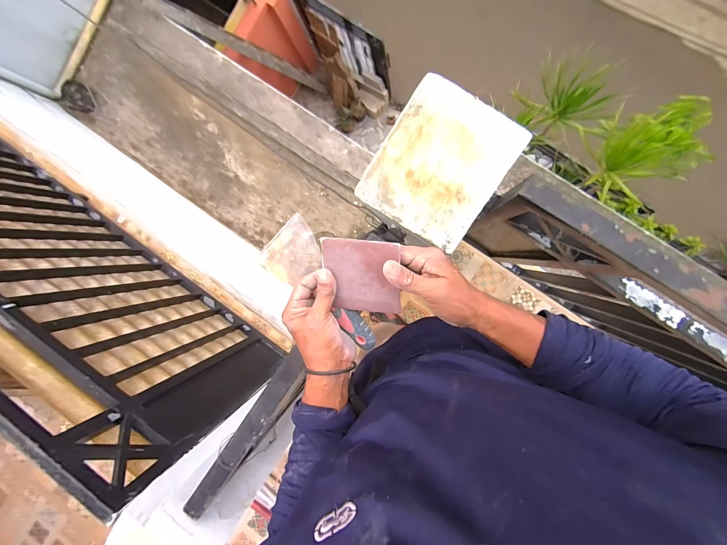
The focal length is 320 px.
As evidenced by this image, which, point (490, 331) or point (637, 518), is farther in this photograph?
point (490, 331)

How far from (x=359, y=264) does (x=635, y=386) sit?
0.312m

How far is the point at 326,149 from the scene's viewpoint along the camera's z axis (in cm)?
226.3

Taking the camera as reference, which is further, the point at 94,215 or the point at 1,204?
the point at 94,215

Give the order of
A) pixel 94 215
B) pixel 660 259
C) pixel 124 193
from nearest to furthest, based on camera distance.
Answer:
pixel 660 259, pixel 94 215, pixel 124 193

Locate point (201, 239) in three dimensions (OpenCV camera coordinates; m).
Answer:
(-0.993, -0.200, 1.949)

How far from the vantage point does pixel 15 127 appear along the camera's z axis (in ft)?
5.424

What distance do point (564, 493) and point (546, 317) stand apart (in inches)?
8.42

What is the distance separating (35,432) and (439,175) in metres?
0.894

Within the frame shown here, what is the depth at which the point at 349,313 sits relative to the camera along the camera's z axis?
0.428 m

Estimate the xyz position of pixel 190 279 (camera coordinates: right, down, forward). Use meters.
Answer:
(-0.824, 0.033, 1.519)

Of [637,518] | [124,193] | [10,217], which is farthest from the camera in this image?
[124,193]

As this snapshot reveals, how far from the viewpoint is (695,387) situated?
0.303m

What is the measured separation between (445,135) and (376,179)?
4.30 inches

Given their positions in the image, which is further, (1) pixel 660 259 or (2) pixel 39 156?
(2) pixel 39 156

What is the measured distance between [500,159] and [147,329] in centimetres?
123.7

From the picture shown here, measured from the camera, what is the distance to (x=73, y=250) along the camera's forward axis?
1.237 metres

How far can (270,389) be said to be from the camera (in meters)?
0.519

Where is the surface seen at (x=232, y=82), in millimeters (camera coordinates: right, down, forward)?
(-926, -1341, 2248)

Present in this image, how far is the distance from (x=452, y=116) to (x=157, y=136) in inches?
104.42

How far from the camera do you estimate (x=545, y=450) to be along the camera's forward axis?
216mm

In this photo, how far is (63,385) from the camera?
0.785 metres

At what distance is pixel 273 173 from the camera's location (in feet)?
7.606
